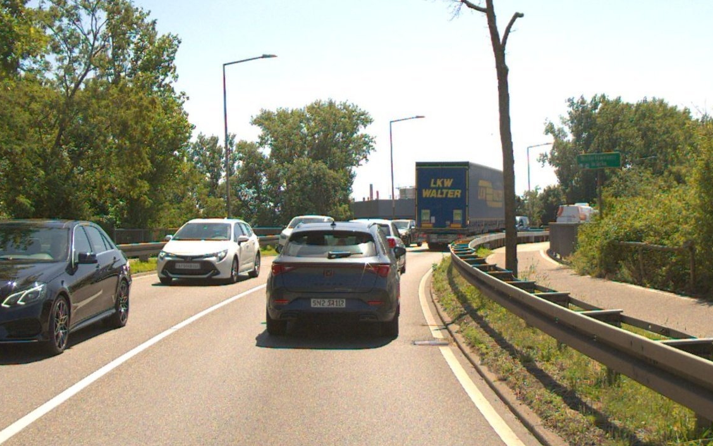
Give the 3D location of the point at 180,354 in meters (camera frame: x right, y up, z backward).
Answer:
(-2.00, -1.42, -11.54)

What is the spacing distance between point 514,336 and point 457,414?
3.48 metres

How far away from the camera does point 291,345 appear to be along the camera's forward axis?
40.1 feet

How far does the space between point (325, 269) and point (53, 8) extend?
2468 centimetres

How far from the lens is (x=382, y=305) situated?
12.2 metres

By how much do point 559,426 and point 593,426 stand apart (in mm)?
403

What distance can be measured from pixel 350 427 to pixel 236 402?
1.42 meters

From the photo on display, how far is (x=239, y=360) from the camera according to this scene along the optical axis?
1090 cm

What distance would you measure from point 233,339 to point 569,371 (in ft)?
16.6

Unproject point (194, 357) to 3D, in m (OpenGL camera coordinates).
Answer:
(-1.78, -1.41, -11.13)

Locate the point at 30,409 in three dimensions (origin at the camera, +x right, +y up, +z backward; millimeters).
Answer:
(-2609, -1417, -8076)

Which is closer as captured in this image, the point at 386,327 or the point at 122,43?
the point at 386,327

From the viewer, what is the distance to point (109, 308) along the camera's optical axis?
48.7ft

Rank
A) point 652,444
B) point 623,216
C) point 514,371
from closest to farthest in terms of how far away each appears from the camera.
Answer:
1. point 652,444
2. point 514,371
3. point 623,216

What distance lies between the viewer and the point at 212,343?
1245cm

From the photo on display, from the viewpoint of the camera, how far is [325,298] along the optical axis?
12.2m

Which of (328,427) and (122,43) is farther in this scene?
(122,43)

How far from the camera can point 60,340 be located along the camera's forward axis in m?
11.6

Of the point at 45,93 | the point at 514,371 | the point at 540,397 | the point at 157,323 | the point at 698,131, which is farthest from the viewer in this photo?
the point at 45,93

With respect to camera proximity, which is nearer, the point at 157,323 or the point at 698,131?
the point at 157,323

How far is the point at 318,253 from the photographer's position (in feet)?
40.8

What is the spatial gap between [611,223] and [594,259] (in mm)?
1263

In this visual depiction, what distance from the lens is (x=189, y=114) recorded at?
4020 cm
